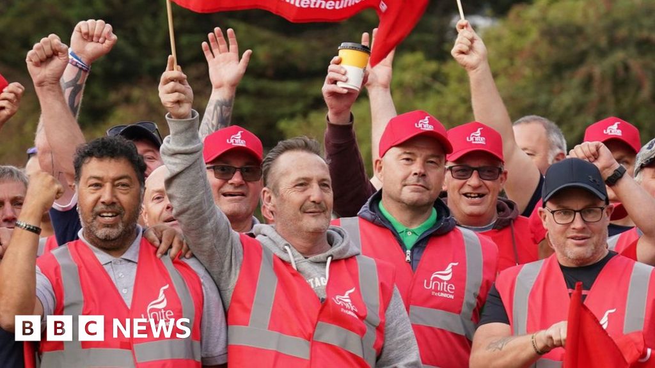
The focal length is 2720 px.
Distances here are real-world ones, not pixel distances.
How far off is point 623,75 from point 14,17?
15.6 meters

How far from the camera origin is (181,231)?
1432 centimetres

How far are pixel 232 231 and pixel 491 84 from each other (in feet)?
13.4

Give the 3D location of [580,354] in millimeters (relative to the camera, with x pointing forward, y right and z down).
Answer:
(13117, 1219, 825)

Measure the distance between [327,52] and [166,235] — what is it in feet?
131

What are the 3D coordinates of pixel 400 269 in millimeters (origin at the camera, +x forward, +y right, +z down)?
(15562, 419, 488)

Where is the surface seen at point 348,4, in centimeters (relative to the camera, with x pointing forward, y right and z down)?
(1681, 13, -111)

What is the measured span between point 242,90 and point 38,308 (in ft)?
140

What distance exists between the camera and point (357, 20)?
53.9 meters

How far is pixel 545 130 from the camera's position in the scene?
64.6 feet

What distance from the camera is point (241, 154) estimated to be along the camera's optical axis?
1645 centimetres

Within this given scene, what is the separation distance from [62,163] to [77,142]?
0.17m

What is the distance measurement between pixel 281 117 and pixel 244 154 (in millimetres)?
37551

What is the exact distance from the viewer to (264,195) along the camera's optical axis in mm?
15133

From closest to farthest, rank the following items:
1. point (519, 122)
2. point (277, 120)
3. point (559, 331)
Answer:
1. point (559, 331)
2. point (519, 122)
3. point (277, 120)

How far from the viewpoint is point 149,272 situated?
44.8 feet

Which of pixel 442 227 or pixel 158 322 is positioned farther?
pixel 442 227

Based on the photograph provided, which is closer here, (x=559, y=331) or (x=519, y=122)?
(x=559, y=331)

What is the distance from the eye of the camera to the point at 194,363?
13492mm

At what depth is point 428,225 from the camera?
15953 mm

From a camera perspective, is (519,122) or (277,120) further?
(277,120)

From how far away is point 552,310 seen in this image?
14148 mm

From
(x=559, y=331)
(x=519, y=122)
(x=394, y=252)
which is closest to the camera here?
(x=559, y=331)
